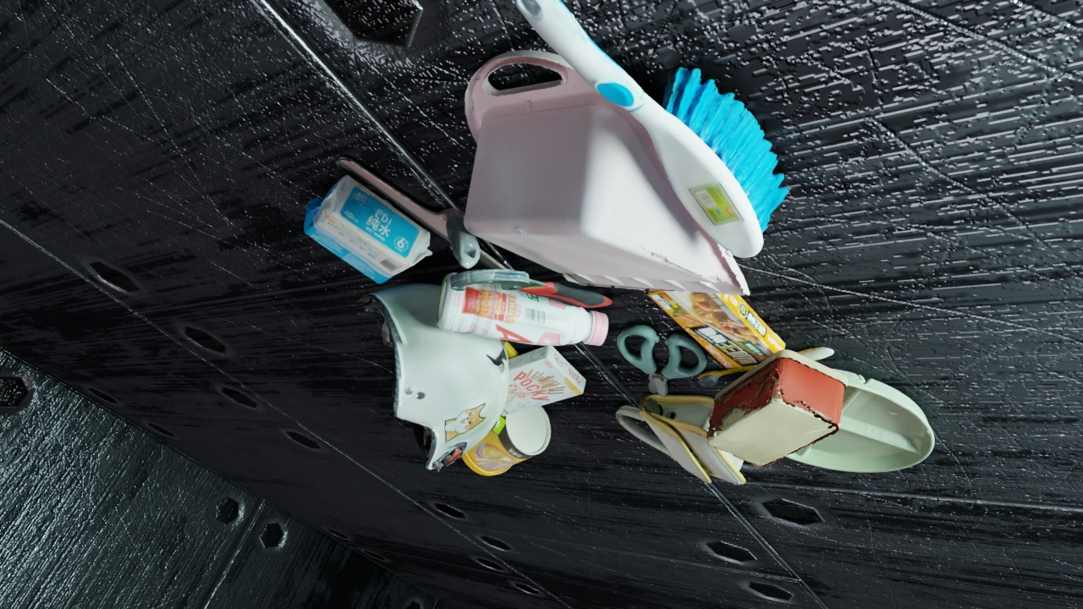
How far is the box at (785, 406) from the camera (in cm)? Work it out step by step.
Endpoints: (709, 441), (844, 376)
Actual size ≈ 16.8 cm
Apparent size = √((844 − 709)² + (441 − 376)²) = 150 px
Focal length ≈ 780 px
Distance from the camera = focal length × actual size / apparent size = 780 × 16.8 / 150 = 87.4 cm
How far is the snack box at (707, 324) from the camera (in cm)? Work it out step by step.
Endpoints: (647, 293), (785, 347)
Actual size ≈ 16.0 cm
Apparent size = √((785 − 647)² + (347 − 293)²) = 148 px
Distance from the camera = focal length × actual size / apparent size = 780 × 16.0 / 148 = 84.3 cm
